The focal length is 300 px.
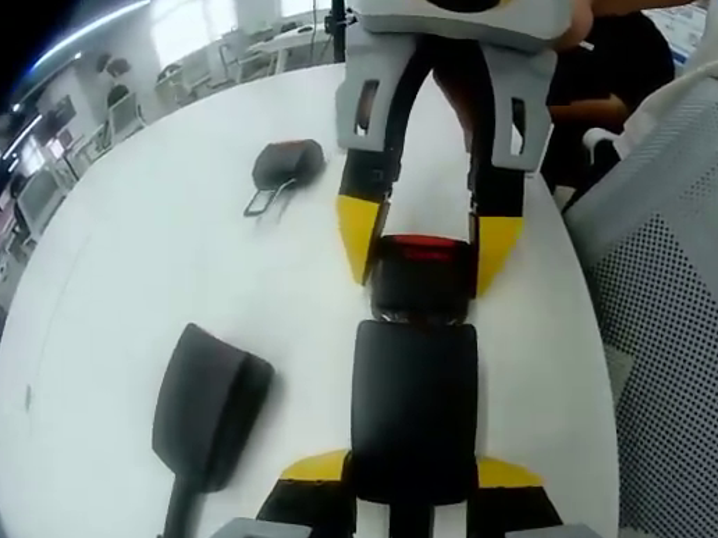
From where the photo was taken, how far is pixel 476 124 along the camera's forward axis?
0.124 m

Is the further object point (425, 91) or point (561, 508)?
point (425, 91)

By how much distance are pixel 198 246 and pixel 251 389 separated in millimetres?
134

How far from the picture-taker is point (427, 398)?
0.316ft

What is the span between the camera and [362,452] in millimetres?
93

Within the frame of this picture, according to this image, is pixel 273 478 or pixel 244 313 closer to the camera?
pixel 273 478

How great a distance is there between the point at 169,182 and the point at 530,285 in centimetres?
37.4

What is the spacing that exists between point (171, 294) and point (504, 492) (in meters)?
0.226

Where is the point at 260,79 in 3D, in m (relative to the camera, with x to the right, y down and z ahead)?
(-0.214, -0.393, 0.496)

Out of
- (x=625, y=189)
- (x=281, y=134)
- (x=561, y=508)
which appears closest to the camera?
(x=561, y=508)

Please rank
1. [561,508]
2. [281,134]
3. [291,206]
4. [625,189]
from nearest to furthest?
[561,508] < [625,189] < [291,206] < [281,134]

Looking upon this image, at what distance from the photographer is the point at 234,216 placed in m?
0.223

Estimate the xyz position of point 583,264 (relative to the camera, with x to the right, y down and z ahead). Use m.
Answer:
(0.167, -0.010, 0.176)

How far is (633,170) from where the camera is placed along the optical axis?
0.124m

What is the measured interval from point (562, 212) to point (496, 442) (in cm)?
18.6

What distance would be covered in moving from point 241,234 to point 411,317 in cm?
14.4

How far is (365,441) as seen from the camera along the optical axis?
9.4 cm

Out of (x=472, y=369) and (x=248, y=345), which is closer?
(x=472, y=369)

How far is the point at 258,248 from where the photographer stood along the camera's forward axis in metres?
0.197

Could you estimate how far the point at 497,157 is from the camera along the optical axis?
0.373 ft

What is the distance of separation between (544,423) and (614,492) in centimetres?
6.5

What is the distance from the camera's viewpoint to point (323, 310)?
16.1cm

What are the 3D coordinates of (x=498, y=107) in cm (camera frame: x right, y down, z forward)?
(5.6, -7.3, 10.4)
